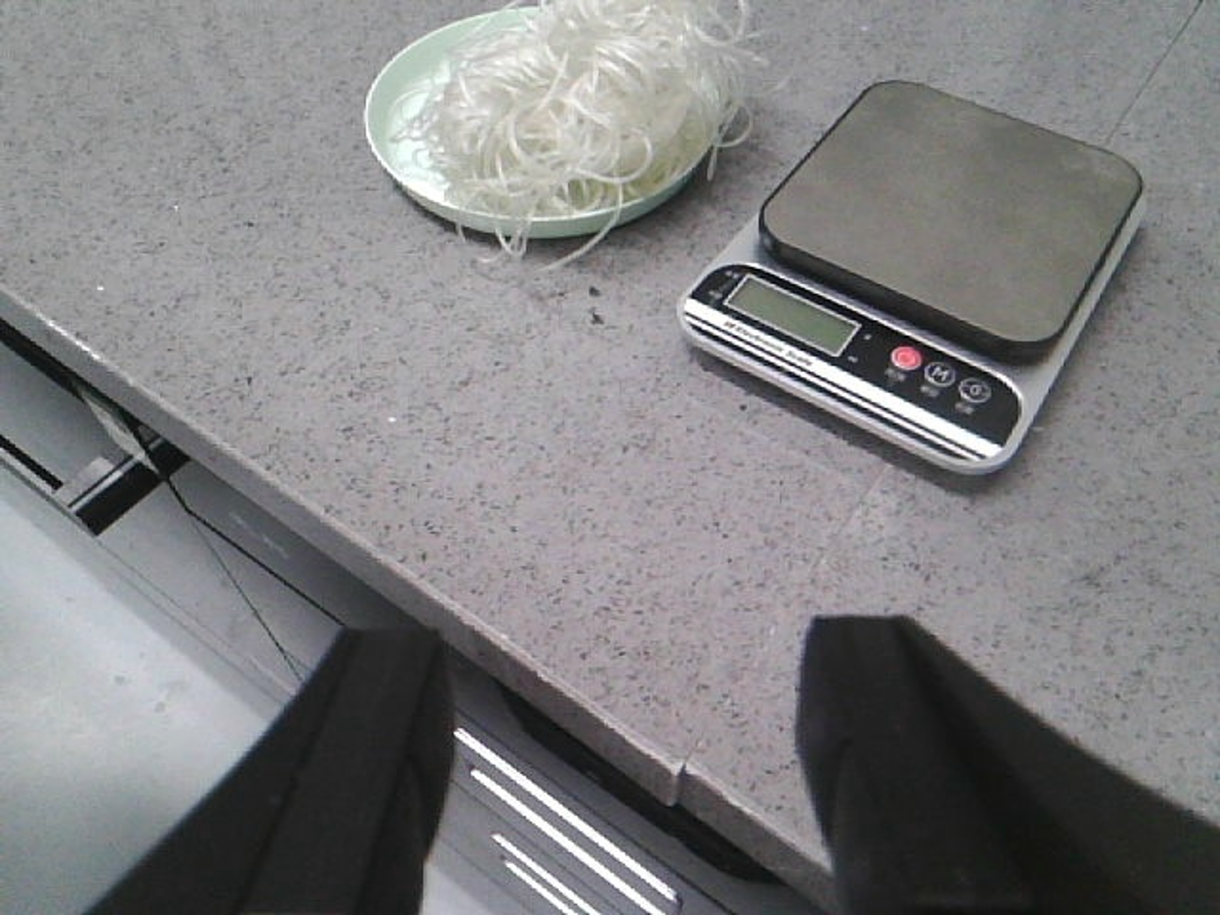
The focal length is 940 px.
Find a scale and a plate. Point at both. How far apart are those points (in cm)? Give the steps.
Scale: pixel (912, 284), depth ≈ 39.1 cm
Plate: pixel (416, 67), depth ≈ 52.2 cm
Difference across the image ≈ 27.1 cm
Depth difference = 52.2 − 39.1 = 13.1 cm
Straight-line distance = √(difference across the image² + depth difference²) = √(27.1² + 13.1²) = 30.1 cm
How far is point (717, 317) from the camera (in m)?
0.398
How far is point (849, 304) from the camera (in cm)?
40.1
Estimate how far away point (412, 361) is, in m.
0.411
